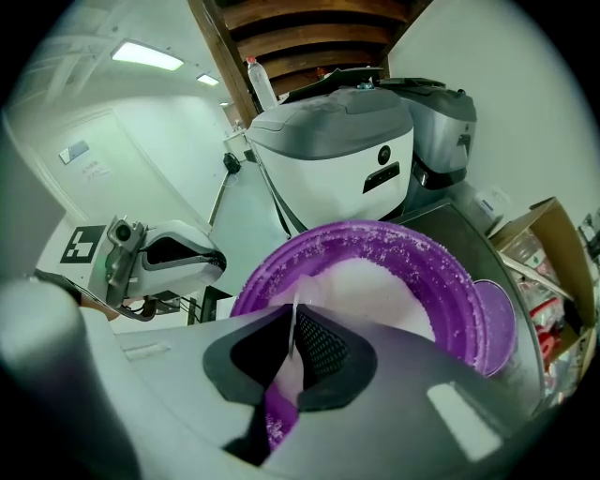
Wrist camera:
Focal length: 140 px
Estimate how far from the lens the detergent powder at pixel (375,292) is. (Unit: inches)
About 5.1 in from the camera.

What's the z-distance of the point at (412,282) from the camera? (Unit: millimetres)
The point at (412,282) sits about 104 mm away.

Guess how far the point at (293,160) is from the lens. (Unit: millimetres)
That's 302 mm.

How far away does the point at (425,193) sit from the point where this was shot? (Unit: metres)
Roughly 0.613 m.

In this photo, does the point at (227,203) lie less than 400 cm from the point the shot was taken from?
Yes

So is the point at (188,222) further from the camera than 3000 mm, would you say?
No

